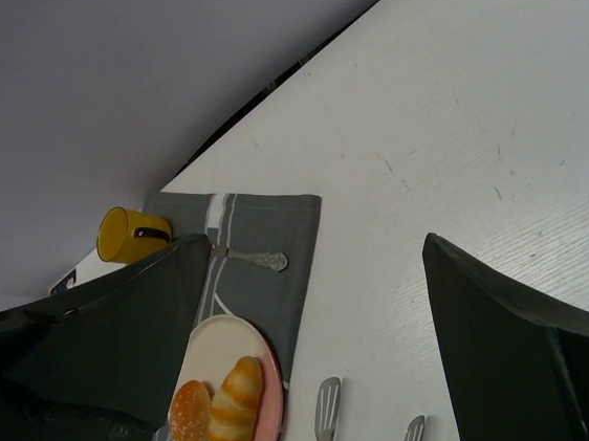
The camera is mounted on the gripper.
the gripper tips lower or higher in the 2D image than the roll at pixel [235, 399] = higher
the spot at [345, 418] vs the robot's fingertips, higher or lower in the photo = lower
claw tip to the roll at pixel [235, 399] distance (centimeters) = 41.0
